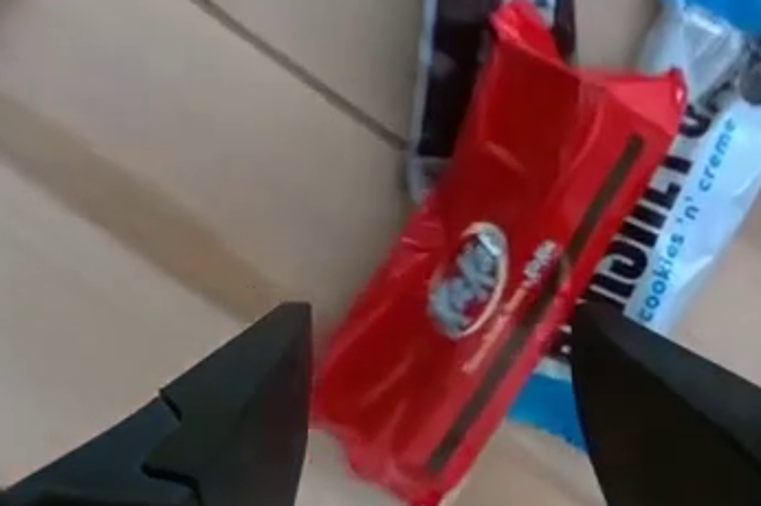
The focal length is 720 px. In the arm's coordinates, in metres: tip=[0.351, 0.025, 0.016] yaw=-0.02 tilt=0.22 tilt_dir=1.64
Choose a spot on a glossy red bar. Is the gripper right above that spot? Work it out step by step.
Glossy red bar: at (495, 280)
Spot straight below the gripper: (458, 330)
Offset right in the picture: about 0.006 m
Offset up in the picture: about 0.008 m
Picture right, in the arm's axes = (cos(yaw), sin(yaw)) = (cos(-0.02), sin(-0.02)) = (1.000, -0.020)
Picture up, in the arm's axes = (-sin(yaw), cos(yaw)) = (0.020, 1.000)
Move = offset right * picture right + offset up * picture up = 0.006 * (1.000, -0.020) + 0.008 * (0.020, 1.000) = (0.006, 0.008) m
Target = tip + move = (0.351, 0.025) + (0.006, 0.008) = (0.357, 0.033) m
Distance to move = sqrt(0.006^2 + 0.008^2) = 0.010 m
Lined up (within 0.02 m)? 0.010 < 0.02, so yes
